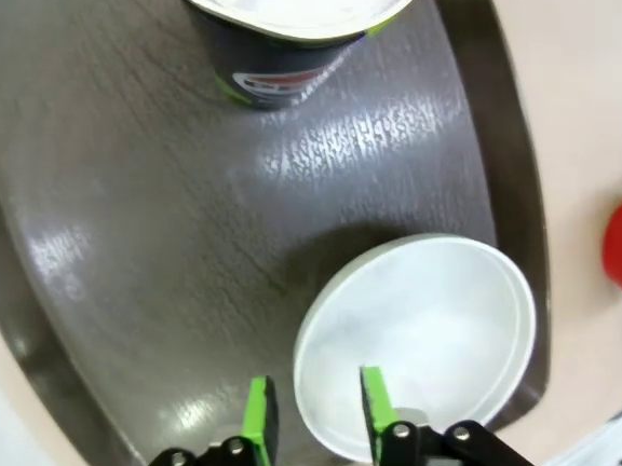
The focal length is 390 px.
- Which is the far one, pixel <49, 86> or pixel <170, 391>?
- Pixel <170, 391>
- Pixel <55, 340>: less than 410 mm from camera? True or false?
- True
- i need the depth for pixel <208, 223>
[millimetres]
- 182 mm
